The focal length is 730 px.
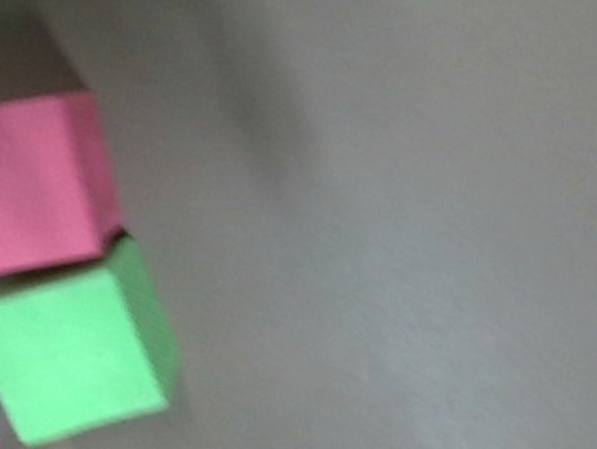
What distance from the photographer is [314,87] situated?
1.095 ft

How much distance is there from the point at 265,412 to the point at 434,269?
0.110m

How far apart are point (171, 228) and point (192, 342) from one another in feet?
0.186

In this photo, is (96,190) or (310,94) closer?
(96,190)

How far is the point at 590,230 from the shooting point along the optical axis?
1.160 feet

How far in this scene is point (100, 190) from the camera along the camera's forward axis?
0.305m

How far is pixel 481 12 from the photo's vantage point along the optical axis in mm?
331

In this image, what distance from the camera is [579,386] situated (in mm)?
369

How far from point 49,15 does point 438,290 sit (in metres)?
0.215

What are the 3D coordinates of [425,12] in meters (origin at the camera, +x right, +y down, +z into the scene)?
(0.058, -0.096, 0.330)

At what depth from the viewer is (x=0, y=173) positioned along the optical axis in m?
0.274

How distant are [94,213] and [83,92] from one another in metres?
0.062

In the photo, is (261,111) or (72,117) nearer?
(72,117)

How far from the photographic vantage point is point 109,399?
292 mm

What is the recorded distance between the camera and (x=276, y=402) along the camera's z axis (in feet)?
1.185

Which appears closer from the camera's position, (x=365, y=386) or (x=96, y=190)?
(x=96, y=190)

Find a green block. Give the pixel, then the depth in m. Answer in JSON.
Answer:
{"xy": [68, 346], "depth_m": 0.287}

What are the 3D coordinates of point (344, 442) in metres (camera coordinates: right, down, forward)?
(0.024, 0.112, 0.367)

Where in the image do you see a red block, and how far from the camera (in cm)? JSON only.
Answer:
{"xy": [8, 185], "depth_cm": 27.5}
